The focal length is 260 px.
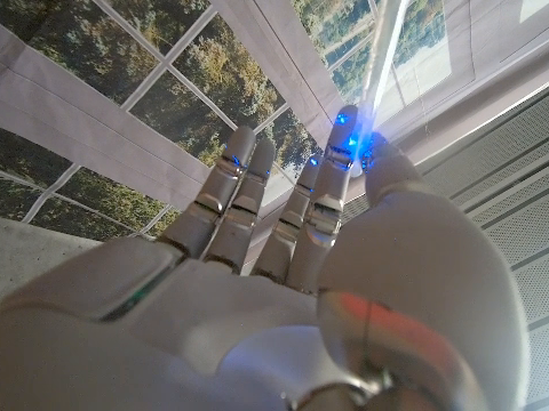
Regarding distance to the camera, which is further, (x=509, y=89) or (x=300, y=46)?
(x=509, y=89)

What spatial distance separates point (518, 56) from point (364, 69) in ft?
1.26

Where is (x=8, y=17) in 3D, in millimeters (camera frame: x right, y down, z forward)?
(-343, -226, 386)

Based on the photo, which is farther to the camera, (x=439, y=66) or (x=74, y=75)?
(x=439, y=66)

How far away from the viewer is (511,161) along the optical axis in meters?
1.10

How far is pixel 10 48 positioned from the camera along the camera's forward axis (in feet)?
1.34

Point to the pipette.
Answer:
[387, 46]

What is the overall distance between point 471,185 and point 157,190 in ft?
4.44

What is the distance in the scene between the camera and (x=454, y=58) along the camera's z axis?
0.52m

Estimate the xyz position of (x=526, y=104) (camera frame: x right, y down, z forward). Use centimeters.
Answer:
(126.8, -47.1, 116.2)

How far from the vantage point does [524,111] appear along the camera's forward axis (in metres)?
1.16

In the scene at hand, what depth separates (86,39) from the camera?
413mm

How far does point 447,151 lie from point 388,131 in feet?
3.06

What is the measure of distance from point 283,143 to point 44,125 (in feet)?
1.40

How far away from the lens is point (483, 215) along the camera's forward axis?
108.5 centimetres

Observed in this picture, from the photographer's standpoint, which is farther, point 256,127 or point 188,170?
point 188,170

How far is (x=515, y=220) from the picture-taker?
3.300 feet

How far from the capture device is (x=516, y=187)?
1051mm
